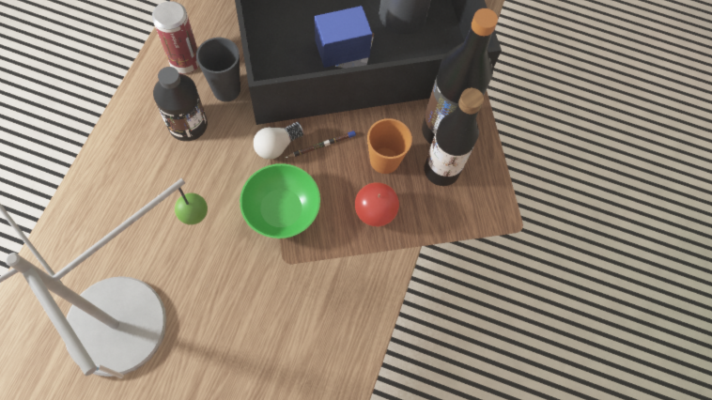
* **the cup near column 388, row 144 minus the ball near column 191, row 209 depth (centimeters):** 27
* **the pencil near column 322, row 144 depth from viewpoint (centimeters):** 106
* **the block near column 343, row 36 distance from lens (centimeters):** 106
